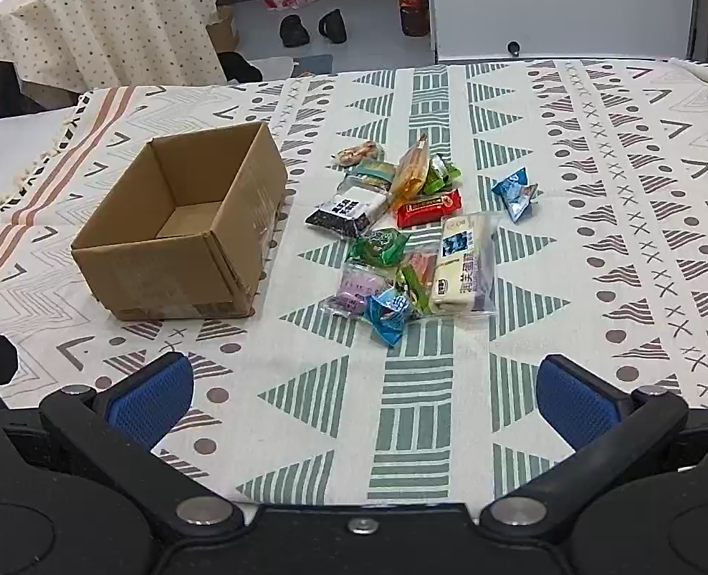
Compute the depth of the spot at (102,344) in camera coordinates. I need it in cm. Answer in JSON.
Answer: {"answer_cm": 48.4}
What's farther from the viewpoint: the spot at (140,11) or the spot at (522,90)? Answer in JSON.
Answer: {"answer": "spot at (140,11)"}
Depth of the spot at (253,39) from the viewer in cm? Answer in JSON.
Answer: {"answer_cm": 231.7}
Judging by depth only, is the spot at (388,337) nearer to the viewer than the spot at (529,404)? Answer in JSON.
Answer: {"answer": false}
